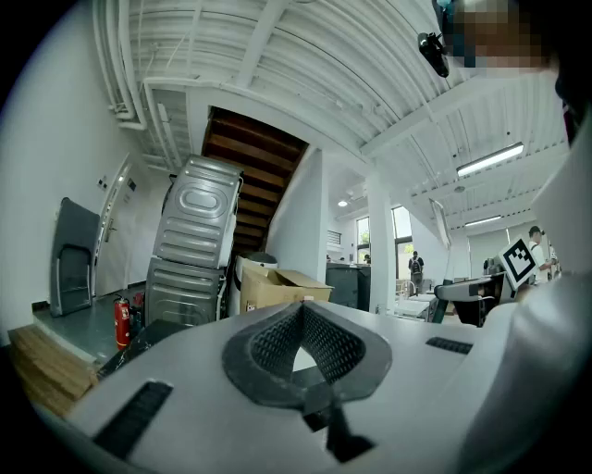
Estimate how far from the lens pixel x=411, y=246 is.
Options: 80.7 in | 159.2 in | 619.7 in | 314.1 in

159.2 in

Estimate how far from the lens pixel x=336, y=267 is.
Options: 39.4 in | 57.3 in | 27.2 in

57.3 in

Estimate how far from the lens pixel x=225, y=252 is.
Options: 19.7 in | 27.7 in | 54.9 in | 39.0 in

39.0 in

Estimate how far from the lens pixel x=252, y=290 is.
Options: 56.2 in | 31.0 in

31.0 in

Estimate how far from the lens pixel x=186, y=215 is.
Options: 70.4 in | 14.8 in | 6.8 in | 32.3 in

32.3 in

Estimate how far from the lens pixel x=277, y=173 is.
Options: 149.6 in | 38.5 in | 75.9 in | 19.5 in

75.9 in

